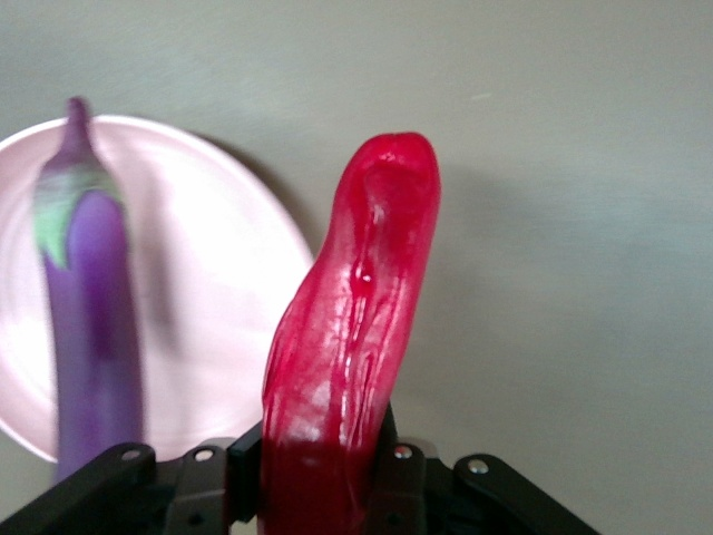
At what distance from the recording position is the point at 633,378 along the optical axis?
243mm

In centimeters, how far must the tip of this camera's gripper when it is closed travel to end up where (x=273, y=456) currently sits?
5.3

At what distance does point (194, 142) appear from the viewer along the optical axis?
0.645 feet

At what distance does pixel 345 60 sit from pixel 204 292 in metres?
0.140

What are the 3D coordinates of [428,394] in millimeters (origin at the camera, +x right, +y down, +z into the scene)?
(40, 70, 250)

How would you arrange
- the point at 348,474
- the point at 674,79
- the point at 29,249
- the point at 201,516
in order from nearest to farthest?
1. the point at 201,516
2. the point at 348,474
3. the point at 674,79
4. the point at 29,249

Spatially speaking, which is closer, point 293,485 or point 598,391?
point 293,485

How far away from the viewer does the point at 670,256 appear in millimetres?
226

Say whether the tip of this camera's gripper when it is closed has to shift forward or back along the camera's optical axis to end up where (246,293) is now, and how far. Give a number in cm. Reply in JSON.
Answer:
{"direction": "forward", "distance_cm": 6.6}

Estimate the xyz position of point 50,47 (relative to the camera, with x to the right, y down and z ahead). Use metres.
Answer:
(-0.154, -0.112, 0.213)

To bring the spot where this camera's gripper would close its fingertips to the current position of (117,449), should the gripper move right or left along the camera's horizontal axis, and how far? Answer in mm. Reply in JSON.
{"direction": "left", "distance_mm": 50}

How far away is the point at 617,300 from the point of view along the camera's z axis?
0.233m

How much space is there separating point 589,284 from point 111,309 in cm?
24.3

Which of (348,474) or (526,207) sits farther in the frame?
(526,207)

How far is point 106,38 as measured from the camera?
8.32 inches

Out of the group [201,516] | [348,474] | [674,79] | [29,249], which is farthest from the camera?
[29,249]

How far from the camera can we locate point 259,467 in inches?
4.56

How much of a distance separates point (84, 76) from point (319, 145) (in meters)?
0.123

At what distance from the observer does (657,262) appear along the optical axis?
0.227 m

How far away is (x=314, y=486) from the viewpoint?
4.31 inches

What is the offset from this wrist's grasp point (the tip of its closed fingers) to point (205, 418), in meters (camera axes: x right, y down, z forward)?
(-0.078, 0.022, 0.082)

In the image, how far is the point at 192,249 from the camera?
0.228 meters

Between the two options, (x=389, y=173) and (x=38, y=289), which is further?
(x=38, y=289)

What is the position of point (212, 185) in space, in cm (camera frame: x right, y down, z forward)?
(-7.3, -4.3, 21.3)

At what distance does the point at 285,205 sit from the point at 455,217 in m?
0.089

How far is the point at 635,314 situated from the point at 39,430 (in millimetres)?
339

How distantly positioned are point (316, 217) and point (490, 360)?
12.5cm
